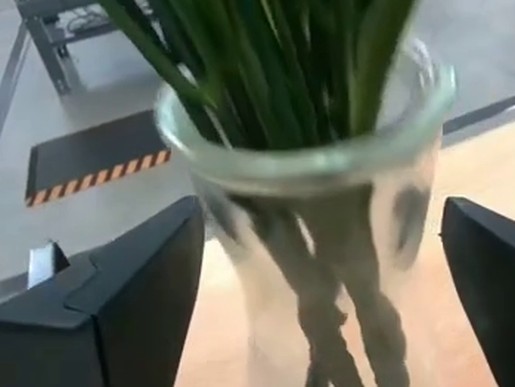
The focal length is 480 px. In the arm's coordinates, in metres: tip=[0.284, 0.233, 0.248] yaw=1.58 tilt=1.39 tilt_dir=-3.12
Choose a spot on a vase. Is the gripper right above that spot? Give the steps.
Vase: pixel (318, 210)
Where the gripper would land: (325, 218)
Offset right in the picture ≈ -0.002 m
Offset up in the picture ≈ -0.008 m
Picture right, in the arm's axes = (cos(yaw), sin(yaw)) = (cos(1.58), sin(1.58)) = (-0.009, 1.000)
Picture up, in the arm's axes = (-sin(yaw), cos(yaw)) = (-1.000, -0.009)
Move = offset right × picture right + offset up × picture up = -0.002 × (-0.009, 1.000) + (-0.008) × (-1.000, -0.009) = (0.008, -0.002) m
New position = tip + move = (0.284, 0.233) + (0.008, -0.002) = (0.292, 0.231) m
Distance to move = √(0.008² + (-0.002)²) = 0.008 m
Lined up (within 0.02 m)? 0.008 < 0.02, so yes
